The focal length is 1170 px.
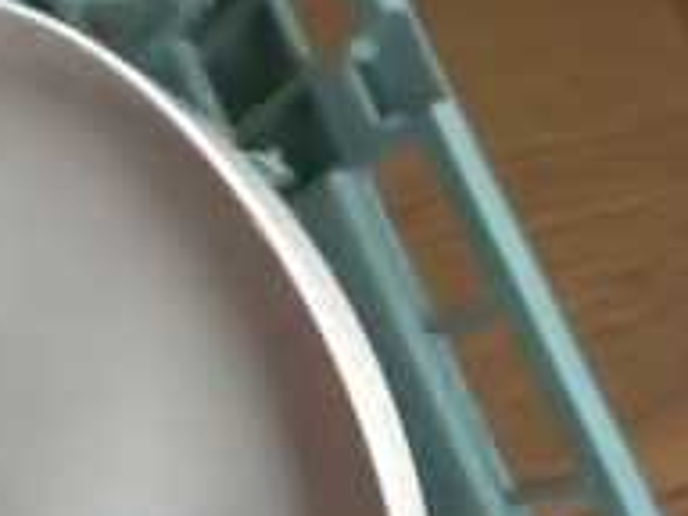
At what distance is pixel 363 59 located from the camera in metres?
0.328

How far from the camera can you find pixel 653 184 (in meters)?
0.505

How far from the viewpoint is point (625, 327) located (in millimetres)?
467

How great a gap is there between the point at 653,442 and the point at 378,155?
0.187 metres

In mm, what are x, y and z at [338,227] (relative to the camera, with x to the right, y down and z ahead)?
(-3, -9, 330)

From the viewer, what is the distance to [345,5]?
1.077 feet

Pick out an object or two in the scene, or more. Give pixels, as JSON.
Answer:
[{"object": "pale plate", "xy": [44, 449]}]

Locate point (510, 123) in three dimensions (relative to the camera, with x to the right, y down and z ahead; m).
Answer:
(0.063, -0.053, 0.472)

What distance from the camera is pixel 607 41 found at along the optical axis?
0.523 m

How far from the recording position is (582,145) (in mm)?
490

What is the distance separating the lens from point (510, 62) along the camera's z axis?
484mm

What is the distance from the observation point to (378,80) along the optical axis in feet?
1.080
